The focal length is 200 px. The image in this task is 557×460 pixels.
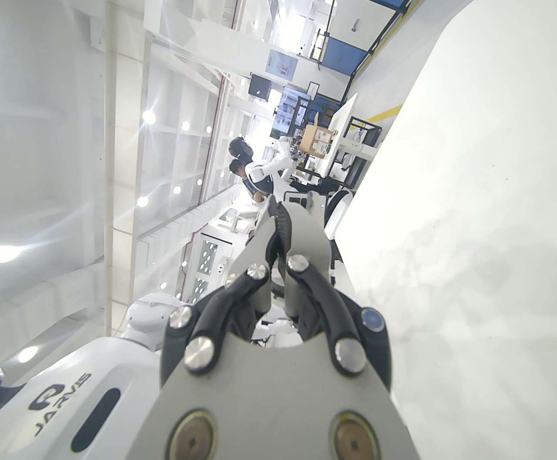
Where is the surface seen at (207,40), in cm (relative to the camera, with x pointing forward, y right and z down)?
(299.0, -127.7, -270.9)

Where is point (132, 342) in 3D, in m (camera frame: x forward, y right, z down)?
(0.414, -0.337, 0.269)

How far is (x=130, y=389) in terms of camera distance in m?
0.334

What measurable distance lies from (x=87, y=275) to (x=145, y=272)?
901 millimetres

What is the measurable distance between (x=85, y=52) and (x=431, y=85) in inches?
142.95

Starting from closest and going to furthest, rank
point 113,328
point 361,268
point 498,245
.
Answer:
point 498,245, point 361,268, point 113,328

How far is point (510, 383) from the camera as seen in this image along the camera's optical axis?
0.152 m

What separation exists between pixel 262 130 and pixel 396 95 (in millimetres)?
3462

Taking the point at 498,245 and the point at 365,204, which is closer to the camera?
the point at 498,245

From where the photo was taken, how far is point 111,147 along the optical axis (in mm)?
2776

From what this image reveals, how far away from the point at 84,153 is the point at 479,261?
3910mm

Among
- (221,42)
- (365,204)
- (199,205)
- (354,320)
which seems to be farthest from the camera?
(199,205)

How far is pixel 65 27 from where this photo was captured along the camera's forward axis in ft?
6.509

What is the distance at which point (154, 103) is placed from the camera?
3.178 m

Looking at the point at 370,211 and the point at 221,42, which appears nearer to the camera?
the point at 370,211

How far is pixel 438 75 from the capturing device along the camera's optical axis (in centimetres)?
38.1

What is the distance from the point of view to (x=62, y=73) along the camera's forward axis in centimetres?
210.4

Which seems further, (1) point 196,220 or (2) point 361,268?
(1) point 196,220

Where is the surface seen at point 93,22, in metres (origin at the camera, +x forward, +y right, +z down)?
(2.180, -2.251, -2.208)

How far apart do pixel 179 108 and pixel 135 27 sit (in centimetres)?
139.9

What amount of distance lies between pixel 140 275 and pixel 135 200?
5.890 ft

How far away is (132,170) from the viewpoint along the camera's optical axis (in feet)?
9.681

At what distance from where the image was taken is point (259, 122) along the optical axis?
4.891 meters
